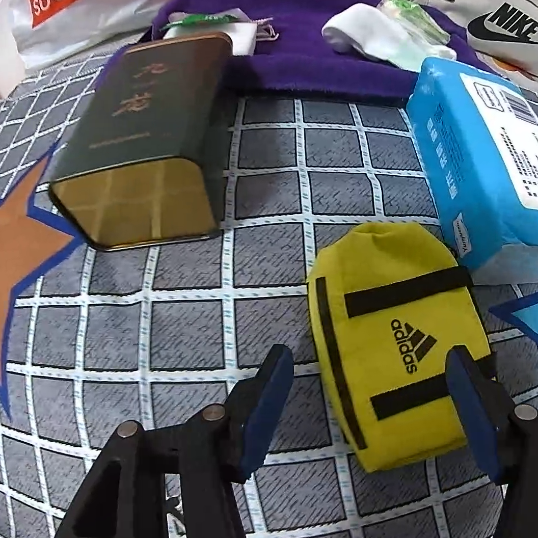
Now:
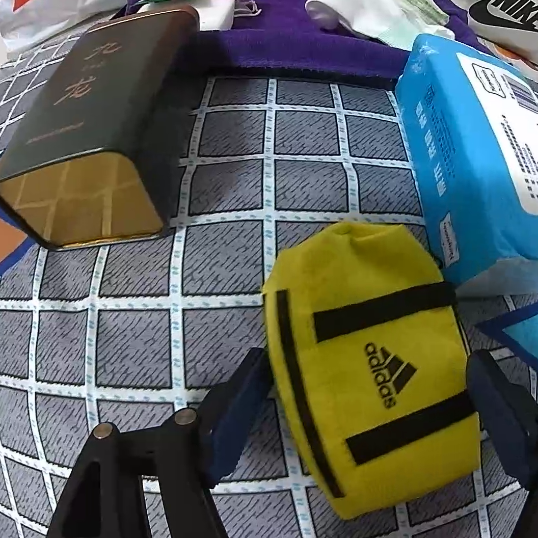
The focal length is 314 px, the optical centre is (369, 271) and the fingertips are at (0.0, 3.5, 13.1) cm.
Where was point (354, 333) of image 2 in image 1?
[381, 311]
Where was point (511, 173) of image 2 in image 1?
[511, 176]
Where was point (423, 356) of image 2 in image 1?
[442, 330]
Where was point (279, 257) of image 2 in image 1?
[319, 254]
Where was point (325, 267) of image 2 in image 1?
[355, 259]
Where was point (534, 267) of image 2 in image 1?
[534, 253]
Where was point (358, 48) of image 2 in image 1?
[373, 72]
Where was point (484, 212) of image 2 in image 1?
[490, 208]
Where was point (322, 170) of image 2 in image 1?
[350, 180]
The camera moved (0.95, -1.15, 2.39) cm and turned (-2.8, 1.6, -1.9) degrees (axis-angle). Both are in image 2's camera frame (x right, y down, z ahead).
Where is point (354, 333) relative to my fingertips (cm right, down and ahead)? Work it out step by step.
Match in image 1: (381, 311)
Lens distortion: small
With the camera's turn undone = (381, 311) rotated by (2.8, -1.6, 1.9) degrees = (371, 296)
Shift in y = 296 - 333 = -37 px
Pixels from centre = 296 - 271 = 25 px
Depth = (focal length × move down - pixels from centre × move ahead) / shift = (314 × (-1.15) - 25 × 2.39) / (-37) = (-361.1 - 59.75) / (-37) = -420.85 / (-37) = 11.4 cm
Right of the camera = (x - centre x) × depth / focal length = (354 - 369) × 11.4 / 314 = -0.5 cm
Down from the camera = (y - centre y) × depth / focal length = (333 - 271) × 11.4 / 314 = 2.3 cm
Offset = (right, down, depth) - fingertips = (-0.5, 2.3, 11.4) - (0.0, 3.5, 13.1) = (-0.5, -1.2, -1.7) cm
Between the fingers? maybe
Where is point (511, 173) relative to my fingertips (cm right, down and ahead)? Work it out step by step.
Match in image 1: (511, 176)
Lens distortion: too large to triangulate
Depth ≈ 11.9 cm
Right of the camera ≈ 6.0 cm
Down from the camera ≈ -4.1 cm
Offset = (right, down, depth) - fingertips = (6.0, -4.1, 11.9) - (0.0, 3.5, 13.1) = (6.0, -7.6, -1.2) cm
Between the fingers? no
